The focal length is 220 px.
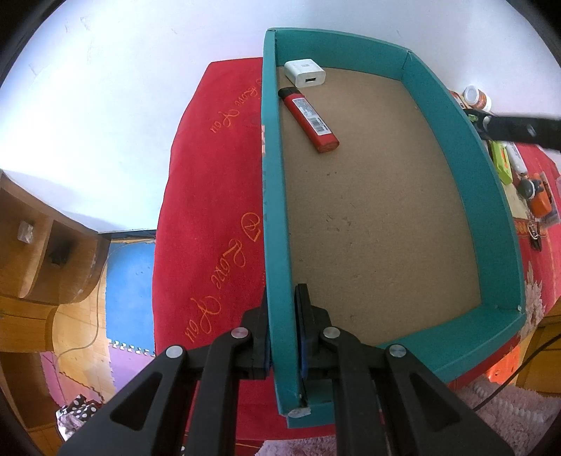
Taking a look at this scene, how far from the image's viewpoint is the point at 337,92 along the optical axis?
194mm

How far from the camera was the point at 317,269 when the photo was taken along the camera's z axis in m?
0.14

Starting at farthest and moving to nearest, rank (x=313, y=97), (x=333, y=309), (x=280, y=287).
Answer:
(x=313, y=97) → (x=333, y=309) → (x=280, y=287)

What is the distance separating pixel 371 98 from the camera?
0.644ft

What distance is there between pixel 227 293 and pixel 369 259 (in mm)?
113

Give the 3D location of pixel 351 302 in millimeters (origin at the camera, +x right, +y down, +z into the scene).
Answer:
(48, 46, 137)

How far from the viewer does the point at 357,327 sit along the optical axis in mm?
132

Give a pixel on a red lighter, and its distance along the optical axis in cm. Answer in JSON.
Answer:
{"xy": [309, 119], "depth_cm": 16.5}

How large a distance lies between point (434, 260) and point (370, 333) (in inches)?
3.25

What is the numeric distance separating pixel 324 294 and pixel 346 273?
0.02m

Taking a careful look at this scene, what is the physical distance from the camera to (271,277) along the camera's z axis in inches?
3.29

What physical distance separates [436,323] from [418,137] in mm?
188

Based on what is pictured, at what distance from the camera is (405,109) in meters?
0.20

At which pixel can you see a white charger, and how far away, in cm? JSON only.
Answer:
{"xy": [304, 73], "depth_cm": 17.6}

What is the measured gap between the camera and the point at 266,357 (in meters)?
0.07

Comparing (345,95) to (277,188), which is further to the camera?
(345,95)

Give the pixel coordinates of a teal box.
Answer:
(491, 218)

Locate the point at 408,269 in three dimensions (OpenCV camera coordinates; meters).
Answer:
(0.097, 0.026, 0.144)

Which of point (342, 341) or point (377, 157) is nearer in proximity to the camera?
point (342, 341)

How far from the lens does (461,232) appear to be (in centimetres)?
15.5
